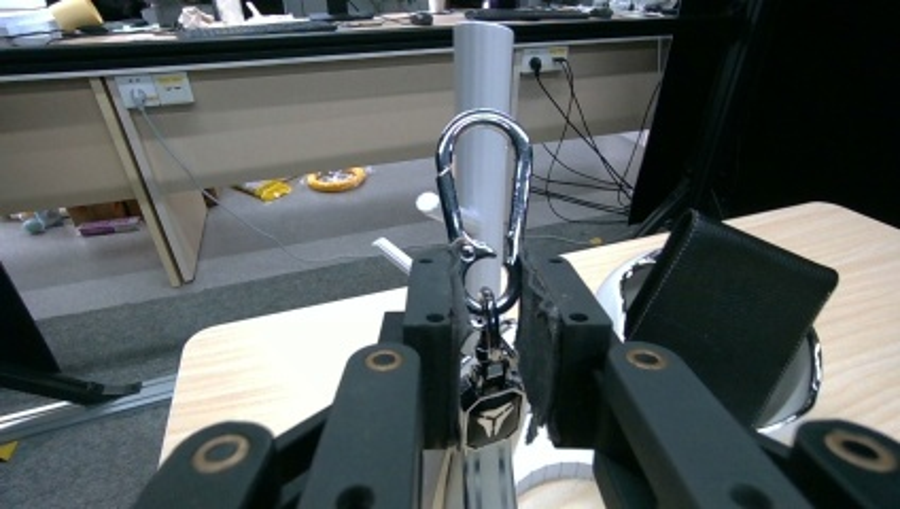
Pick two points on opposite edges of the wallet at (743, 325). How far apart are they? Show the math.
Actual span ≈ 9.8 cm
Opposite edges: (647, 278), (796, 351)
Span in pixels = √((796 − 647)² + (351 − 278)²) = 166 px
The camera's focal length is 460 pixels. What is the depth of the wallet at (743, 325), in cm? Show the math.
Depth = focal length × actual span ÷ span in pixels = 460 × 9.8 ÷ 166 = 27.2 cm
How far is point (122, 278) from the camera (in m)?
1.62
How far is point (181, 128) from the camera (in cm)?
132.1
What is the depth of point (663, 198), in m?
1.56
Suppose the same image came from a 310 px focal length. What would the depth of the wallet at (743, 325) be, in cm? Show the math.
Depth = focal length × actual span ÷ span in pixels = 310 × 9.8 ÷ 166 = 18.3 cm
